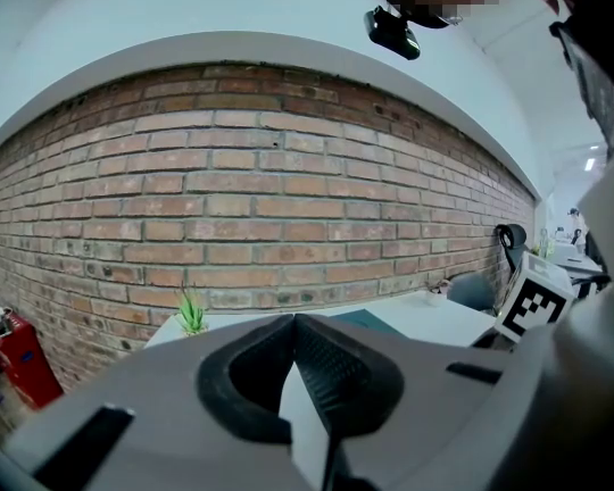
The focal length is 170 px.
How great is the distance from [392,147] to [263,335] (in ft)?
2.049

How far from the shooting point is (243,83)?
0.337 metres

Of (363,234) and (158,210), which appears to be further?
(363,234)

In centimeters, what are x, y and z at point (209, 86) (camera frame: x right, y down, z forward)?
(-26.0, -43.4, 31.2)

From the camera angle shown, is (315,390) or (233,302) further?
(233,302)

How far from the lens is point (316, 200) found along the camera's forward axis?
43.1 centimetres

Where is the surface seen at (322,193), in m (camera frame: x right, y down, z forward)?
(0.041, -0.134, 0.433)

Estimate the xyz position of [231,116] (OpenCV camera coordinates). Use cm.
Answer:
(-19.0, -33.2, 34.5)

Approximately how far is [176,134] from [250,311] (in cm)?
50.0

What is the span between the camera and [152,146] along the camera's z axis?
0.296m

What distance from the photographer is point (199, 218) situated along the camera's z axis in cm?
35.7

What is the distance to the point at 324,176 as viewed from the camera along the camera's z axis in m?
0.434

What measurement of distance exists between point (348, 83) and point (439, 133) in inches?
17.86

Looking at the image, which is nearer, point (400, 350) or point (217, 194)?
point (400, 350)

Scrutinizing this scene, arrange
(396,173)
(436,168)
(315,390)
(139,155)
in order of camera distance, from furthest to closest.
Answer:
(436,168) > (396,173) > (139,155) > (315,390)

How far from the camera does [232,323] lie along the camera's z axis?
1.201 feet

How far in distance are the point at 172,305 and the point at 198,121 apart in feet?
1.589

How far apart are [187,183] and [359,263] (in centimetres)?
50.3

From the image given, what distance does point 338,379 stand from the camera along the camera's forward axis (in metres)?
0.072

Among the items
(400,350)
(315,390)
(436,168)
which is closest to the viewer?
(400,350)

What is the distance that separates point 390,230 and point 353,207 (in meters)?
0.150

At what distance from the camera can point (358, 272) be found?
1.602 ft

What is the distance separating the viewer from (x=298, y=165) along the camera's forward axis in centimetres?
40.9
